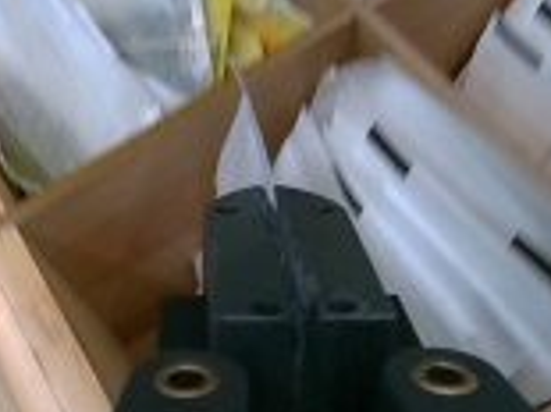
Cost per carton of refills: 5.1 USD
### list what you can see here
Black gripper, wooden dividers, white packets, clear and yellow packaging

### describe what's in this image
A black gripper with its jaws closed is over a divided wooden box holding white packets with black marks, with clear and yellow packaging in another compartment.

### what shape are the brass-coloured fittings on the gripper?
Round rings

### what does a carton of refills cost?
A carton of refills costs 5.1 USD.

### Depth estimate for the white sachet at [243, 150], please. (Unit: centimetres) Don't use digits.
thirteen centimetres

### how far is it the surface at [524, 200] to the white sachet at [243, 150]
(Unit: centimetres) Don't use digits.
five centimetres

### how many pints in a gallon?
8 pints

